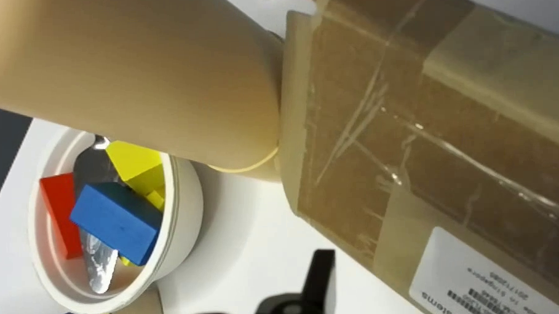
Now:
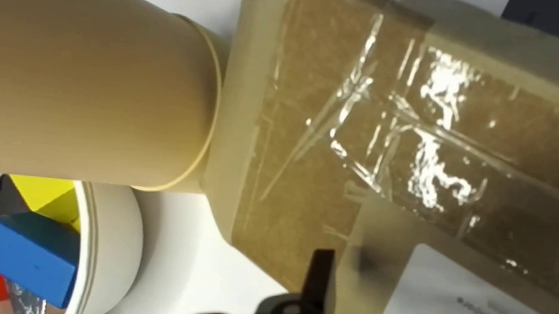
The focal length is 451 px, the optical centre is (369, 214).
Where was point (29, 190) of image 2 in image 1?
[122, 162]
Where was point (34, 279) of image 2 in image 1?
[118, 239]
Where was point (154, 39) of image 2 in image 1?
[264, 49]
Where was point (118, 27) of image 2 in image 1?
[244, 38]
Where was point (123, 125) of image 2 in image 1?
[236, 114]
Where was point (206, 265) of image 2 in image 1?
[260, 241]
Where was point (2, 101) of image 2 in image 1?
[169, 88]
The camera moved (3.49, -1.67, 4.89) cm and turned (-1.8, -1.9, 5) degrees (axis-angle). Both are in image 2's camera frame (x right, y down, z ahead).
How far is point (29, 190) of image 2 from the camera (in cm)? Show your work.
Match in image 1: (122, 162)
Lens distortion: small
With the camera's turn undone = (122, 162) rotated by (1.8, 1.9, -5) degrees = (136, 169)
Parallax in x = 136 - 29 = 107 px
Pixels from centre = 136 - 369 = -233 px
Depth = (focal length · move right - pixels from centre · move ahead) / parallax = (451 · 3.49 - (-233) · 4.89) / 107 = (1573.99 - (-1139.37)) / 107 = 2713.36 / 107 = 25.4 cm
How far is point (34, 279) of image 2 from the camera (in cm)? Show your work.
Match in image 1: (118, 239)
Lens distortion: small
With the camera's turn undone = (118, 239) rotated by (1.8, 1.9, -5) degrees = (140, 245)
Parallax in x = 140 - 34 = 106 px
Pixels from centre = 140 - 369 = -229 px
Depth = (focal length · move right - pixels from centre · move ahead) / parallax = (451 · 3.49 - (-229) · 4.89) / 106 = (1573.99 - (-1119.81)) / 106 = 2693.8 / 106 = 25.4 cm
